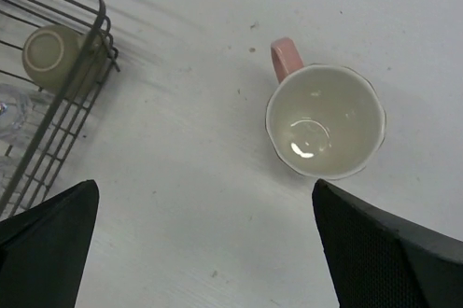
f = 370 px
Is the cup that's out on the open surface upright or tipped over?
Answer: Standing upright
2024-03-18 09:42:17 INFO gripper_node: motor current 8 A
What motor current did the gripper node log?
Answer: The gripper node logged a motor current of 8 A.
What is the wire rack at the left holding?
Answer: The wire rack is holding a cup and something clear that looks like glass or plastic.
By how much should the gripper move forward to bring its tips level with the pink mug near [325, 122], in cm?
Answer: 12.8
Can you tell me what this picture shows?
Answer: A view from above of a pale surface with a light-coloured mug that has a pink handle, a dark wire rack holding a cup and a clear item on the left, and two dark gripper fingers at the bottom.
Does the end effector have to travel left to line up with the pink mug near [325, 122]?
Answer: No.
